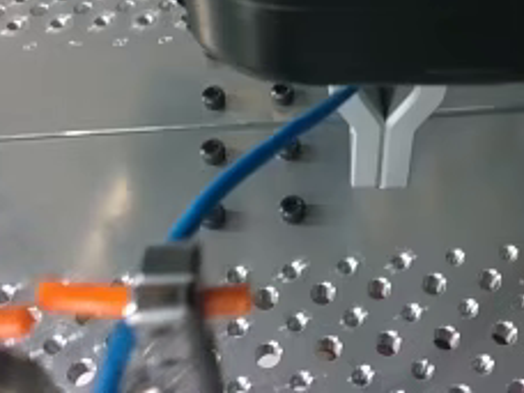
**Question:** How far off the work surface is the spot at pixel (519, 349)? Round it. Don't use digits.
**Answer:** zero centimetres

